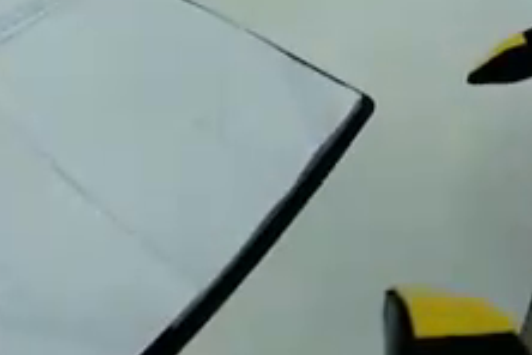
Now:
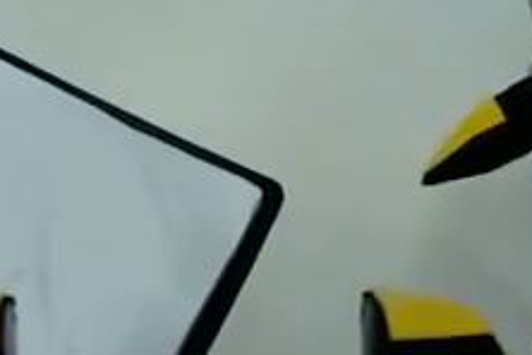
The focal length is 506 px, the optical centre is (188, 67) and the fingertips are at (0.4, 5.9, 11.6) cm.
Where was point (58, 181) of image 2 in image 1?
[229, 74]
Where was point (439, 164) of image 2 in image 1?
[479, 68]
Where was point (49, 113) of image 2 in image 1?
[220, 39]
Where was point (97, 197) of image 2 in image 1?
[255, 86]
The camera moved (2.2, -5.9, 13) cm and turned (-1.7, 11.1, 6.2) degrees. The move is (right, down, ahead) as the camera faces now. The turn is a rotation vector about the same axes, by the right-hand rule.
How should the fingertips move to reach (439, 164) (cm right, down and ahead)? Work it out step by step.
In image 1: (479, 68)
Lens distortion: too large to triangulate
Depth ≈ 20.4 cm
Right of the camera ≈ 11.2 cm
Down from the camera ≈ 4.3 cm
Offset = (right, down, depth) − fingertips = (11.2, 4.3, 20.4) − (0.4, 5.9, 11.6) = (10.8, -1.6, 8.8) cm
Between the fingers? no
